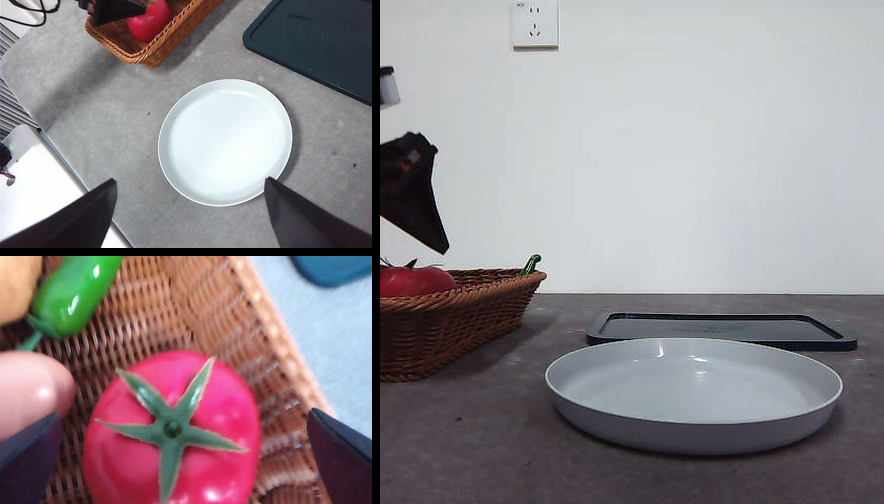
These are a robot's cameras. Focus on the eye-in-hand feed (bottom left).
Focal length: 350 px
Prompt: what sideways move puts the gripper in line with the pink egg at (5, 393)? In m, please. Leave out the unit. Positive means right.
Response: -0.085

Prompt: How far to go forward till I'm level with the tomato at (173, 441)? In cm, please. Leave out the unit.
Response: 0.7

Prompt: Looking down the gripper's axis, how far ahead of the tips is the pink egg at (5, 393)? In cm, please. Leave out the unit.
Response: 4.0

